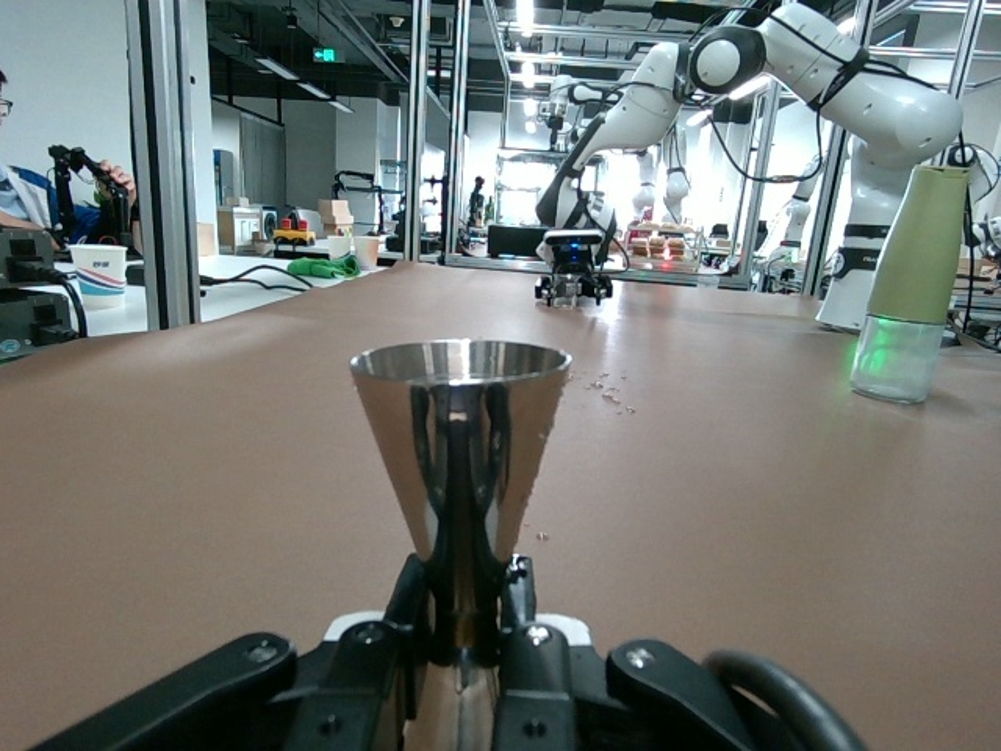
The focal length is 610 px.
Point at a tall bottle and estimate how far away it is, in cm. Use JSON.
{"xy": [914, 252], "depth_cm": 58.8}
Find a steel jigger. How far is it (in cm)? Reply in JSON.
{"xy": [460, 437], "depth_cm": 11.1}
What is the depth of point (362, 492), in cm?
33.7
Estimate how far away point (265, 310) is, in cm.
87.1
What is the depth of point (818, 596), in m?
0.270
